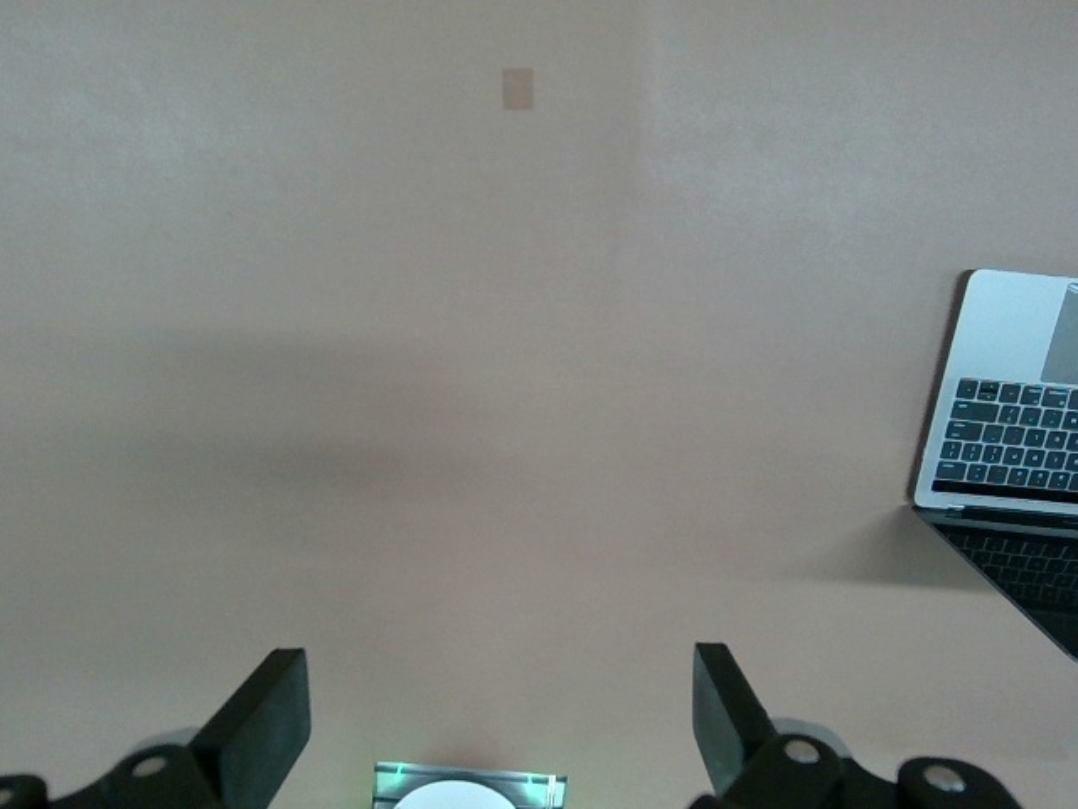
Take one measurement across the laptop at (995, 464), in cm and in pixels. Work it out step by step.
Real span: about 25.1 cm
Opposite edges: (995, 270), (995, 583)
Apparent span = 583 - 270 = 313 px
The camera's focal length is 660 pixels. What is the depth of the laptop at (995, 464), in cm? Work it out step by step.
Depth = focal length * real span / apparent span = 660 * 25.1 / 313 = 52.9 cm
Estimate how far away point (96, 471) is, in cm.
58.2
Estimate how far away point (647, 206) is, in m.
0.525
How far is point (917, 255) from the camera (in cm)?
53.4
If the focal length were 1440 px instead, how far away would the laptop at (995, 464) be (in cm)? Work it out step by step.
Depth = focal length * real span / apparent span = 1440 * 25.1 / 313 = 115.5 cm
